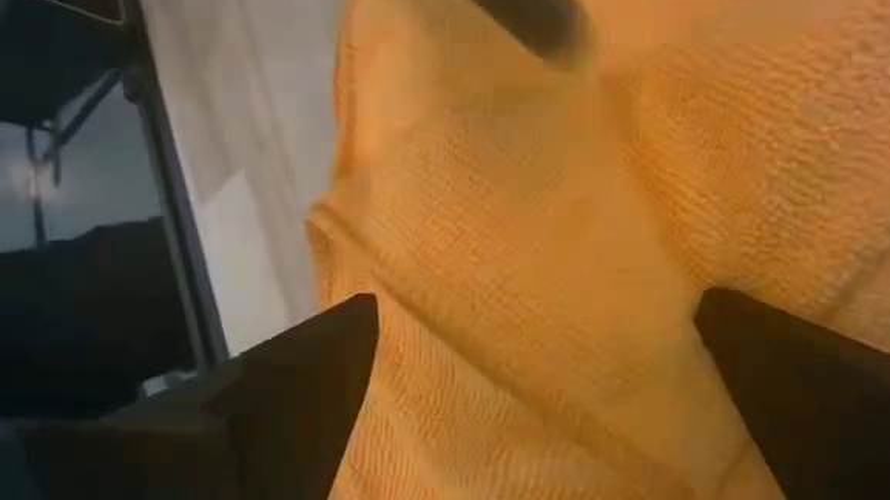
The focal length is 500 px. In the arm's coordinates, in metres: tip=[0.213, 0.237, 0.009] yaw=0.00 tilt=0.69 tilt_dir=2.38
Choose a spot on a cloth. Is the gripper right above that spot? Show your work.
Cloth: pixel (509, 377)
Going straight down, the gripper lands at: (552, 309)
Error right in the image ~ -0.010 m
Error up in the image ~ -0.016 m
Image right, in the arm's axes = (cos(yaw), sin(yaw)) = (cos(0.00), sin(0.00)) = (1.000, 0.000)
Image up, in the arm's axes = (-sin(yaw), cos(yaw)) = (0.000, 1.000)
Move = error right * image right + error up * image up = -0.010 * (1.000, 0.000) + (-0.016) * (0.000, 1.000) = (-0.010, -0.016) m
New position = tip + move = (0.213, 0.237) + (-0.010, -0.016) = (0.203, 0.221) m
Length of the move = sqrt((-0.010)**2 + (-0.016)**2) = 0.019 m
Lined up (within 0.02 m)? 0.019 < 0.02, so yes
